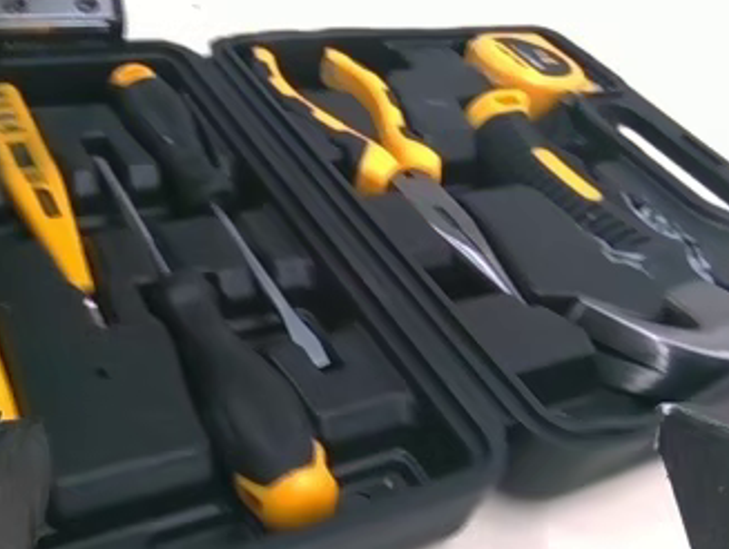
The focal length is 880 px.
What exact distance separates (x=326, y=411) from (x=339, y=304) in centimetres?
4.3

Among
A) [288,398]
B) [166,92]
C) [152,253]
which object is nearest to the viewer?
[288,398]

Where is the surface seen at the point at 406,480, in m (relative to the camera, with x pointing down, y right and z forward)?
(0.051, 0.010, 0.214)

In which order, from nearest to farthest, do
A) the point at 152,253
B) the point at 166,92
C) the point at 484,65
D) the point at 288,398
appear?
the point at 288,398 → the point at 152,253 → the point at 166,92 → the point at 484,65

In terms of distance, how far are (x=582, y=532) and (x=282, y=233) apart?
0.402 ft

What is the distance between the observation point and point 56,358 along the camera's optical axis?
8.30 inches

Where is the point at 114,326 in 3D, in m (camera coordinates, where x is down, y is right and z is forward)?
(0.014, -0.065, 0.223)

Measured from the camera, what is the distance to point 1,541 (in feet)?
0.257

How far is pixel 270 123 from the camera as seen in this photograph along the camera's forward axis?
30.9 centimetres

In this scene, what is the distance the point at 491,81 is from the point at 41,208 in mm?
203

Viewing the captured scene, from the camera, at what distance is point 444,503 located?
0.650 feet

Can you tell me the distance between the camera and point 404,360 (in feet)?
0.772

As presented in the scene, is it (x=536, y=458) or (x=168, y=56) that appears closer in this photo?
(x=536, y=458)

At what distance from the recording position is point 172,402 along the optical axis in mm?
208

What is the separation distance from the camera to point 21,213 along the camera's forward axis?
0.837ft

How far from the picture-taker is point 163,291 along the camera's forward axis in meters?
0.234

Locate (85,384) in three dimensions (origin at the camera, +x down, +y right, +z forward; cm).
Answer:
(2.7, -6.8, 20.7)

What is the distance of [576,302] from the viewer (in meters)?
0.269

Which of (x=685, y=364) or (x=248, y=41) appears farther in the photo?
(x=248, y=41)

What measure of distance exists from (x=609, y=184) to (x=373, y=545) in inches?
7.66

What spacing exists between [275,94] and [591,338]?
0.143m

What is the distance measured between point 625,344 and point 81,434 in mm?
158
